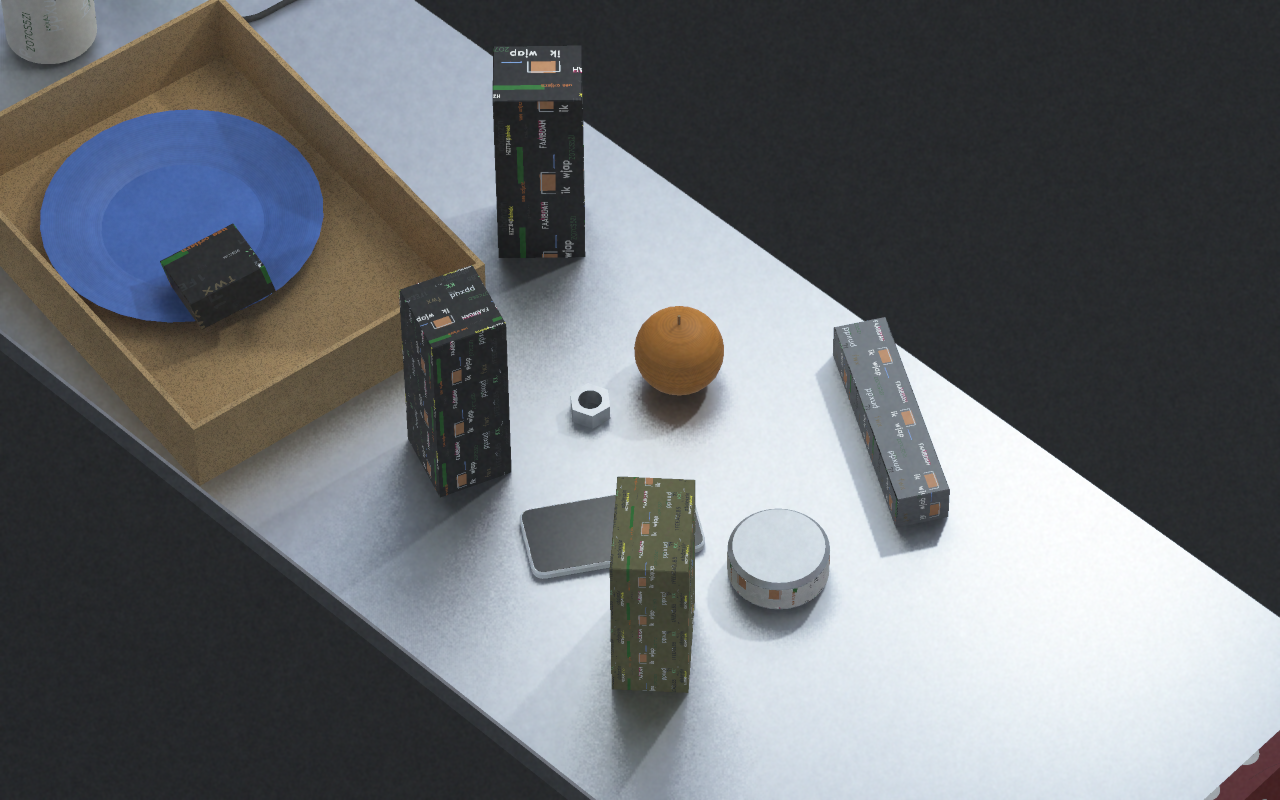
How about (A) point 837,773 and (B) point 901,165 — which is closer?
(A) point 837,773

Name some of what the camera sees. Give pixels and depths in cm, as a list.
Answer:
- box (539, 151): 463.0 cm
- nut (586, 397): 462.7 cm

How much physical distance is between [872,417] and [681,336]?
17.5 centimetres

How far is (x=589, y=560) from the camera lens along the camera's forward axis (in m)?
4.515

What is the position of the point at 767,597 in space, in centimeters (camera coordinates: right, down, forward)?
(10.5, 16.3, 447.6)

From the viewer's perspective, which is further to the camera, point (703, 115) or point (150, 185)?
point (703, 115)

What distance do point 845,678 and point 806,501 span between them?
187 mm

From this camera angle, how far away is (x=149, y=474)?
18.996 feet

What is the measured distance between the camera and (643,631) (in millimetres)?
4377

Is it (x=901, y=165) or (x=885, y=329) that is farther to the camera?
(x=901, y=165)

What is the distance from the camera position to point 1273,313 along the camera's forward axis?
592.4cm

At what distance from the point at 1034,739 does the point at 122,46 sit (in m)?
1.050

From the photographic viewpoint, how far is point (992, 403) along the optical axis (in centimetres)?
584.6

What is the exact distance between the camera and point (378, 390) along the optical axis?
4.643 m

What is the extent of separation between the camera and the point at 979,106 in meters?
6.121

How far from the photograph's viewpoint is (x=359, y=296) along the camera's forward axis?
470.7cm

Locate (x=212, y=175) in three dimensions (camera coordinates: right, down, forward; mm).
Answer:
(-377, -198, 4791)

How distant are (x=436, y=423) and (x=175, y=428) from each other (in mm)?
231
